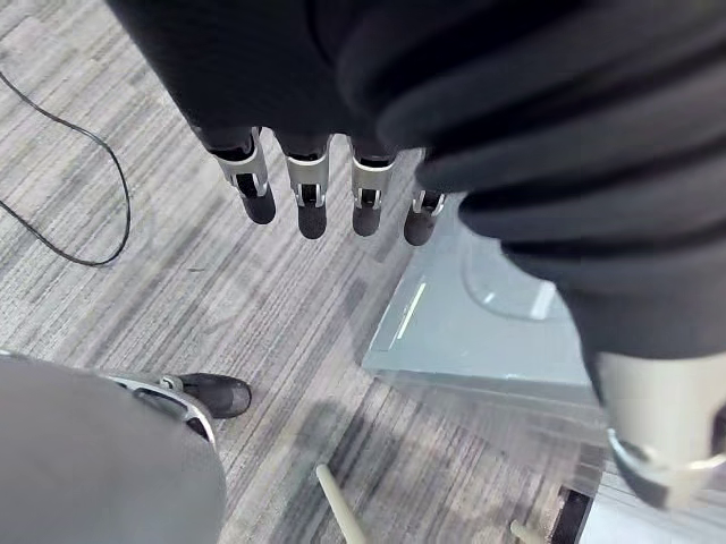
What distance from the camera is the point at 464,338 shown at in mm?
324

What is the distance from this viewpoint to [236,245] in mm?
612

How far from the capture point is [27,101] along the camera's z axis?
55.6 centimetres

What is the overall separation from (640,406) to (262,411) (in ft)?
1.930

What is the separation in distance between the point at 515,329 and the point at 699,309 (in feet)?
0.679

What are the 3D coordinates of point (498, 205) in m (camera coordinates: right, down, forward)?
(0.025, -0.015, 0.067)

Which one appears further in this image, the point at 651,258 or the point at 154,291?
the point at 154,291

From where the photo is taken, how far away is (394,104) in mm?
60

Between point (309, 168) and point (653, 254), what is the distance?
115mm

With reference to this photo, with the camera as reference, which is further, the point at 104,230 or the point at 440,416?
the point at 440,416

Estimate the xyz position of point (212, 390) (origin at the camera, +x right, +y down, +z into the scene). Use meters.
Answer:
(-0.221, 0.150, 0.474)

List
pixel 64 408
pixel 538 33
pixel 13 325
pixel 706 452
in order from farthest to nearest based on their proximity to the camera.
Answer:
1. pixel 13 325
2. pixel 64 408
3. pixel 706 452
4. pixel 538 33

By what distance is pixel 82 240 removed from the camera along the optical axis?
1.792ft

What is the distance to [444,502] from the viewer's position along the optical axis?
645 mm

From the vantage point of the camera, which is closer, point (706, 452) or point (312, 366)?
point (706, 452)

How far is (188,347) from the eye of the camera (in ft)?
1.849

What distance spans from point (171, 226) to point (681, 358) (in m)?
0.667

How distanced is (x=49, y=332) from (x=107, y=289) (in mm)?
96

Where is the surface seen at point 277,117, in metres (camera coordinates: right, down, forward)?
(-0.023, -0.039, 0.081)

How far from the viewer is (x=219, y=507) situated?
0.745 ft

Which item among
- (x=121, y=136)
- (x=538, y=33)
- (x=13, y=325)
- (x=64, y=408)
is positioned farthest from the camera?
(x=121, y=136)

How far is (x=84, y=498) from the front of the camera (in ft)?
0.393

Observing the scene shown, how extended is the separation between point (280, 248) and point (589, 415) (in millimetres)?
540
